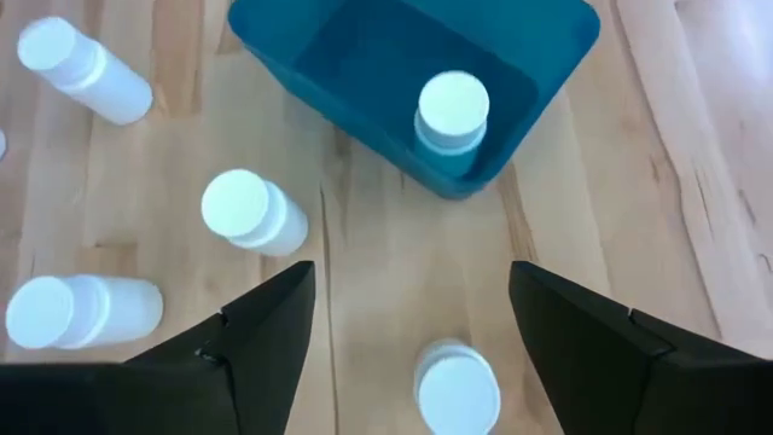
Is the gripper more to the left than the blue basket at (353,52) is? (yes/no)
no

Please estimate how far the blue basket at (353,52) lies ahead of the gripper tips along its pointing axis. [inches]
9 inches

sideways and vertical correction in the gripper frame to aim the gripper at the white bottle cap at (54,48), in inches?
left 8 inches and up 3 inches

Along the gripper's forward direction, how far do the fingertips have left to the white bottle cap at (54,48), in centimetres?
16 centimetres

